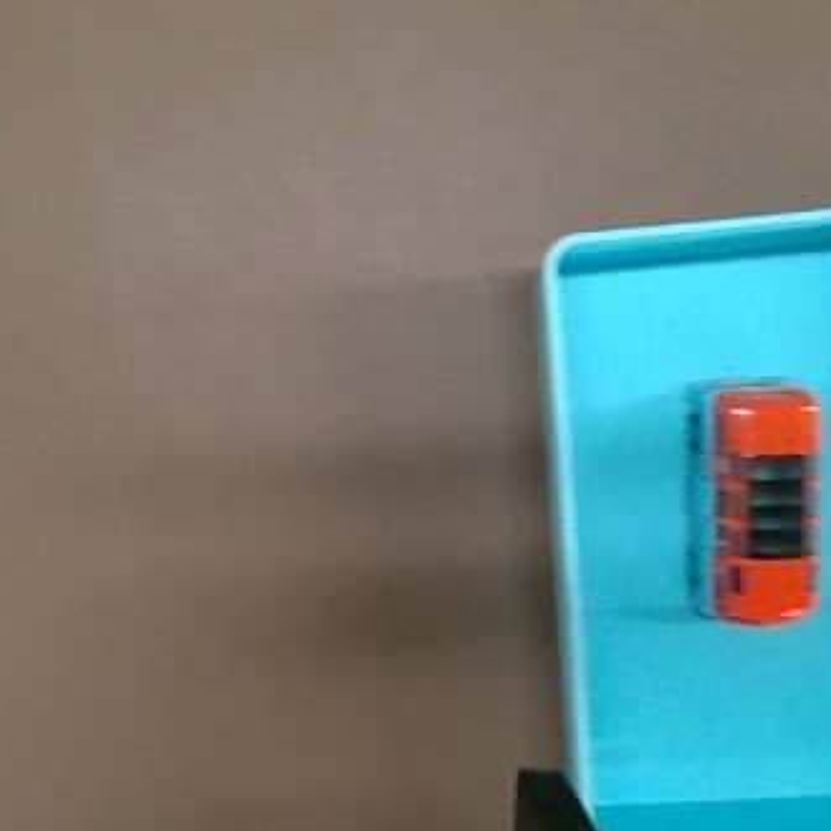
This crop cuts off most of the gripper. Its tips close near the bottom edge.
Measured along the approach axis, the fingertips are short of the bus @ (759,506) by 291 mm.
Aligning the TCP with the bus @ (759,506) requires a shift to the right.
